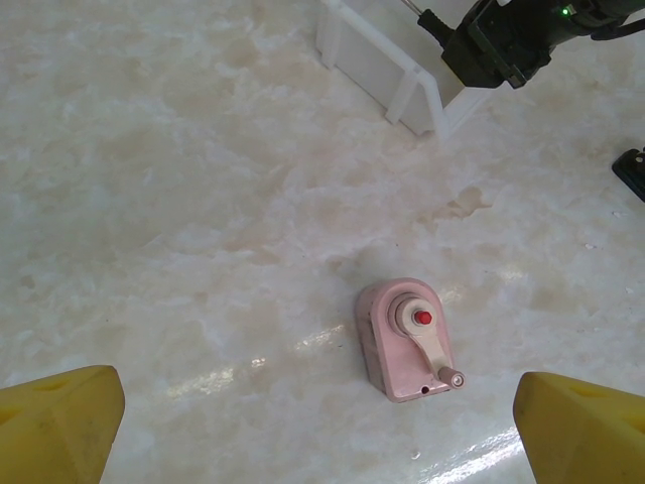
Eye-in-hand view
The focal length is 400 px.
**Question:** What direction, left or right, puts the gripper in line with the crank at (408,338)?
**Answer:** right

**Question:** Robot, how far forward along the gripper's pointing direction is the crank at (408,338) from your fingertips? A rough figure will do. Say it as you would aloud.
**Answer:** six inches

